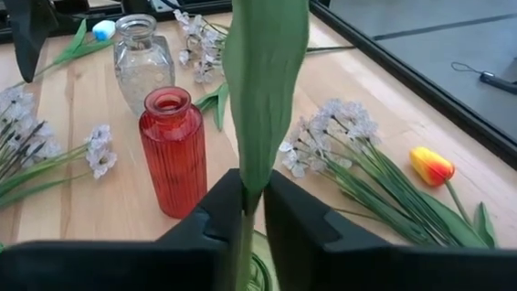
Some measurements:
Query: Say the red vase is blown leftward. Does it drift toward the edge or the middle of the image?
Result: The edge
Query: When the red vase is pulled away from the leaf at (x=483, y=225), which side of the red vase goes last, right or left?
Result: Right
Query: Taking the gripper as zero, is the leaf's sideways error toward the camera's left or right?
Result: Right
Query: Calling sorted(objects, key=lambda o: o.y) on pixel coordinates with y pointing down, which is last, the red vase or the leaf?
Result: The leaf
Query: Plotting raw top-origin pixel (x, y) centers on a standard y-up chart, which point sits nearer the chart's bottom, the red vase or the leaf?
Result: The red vase
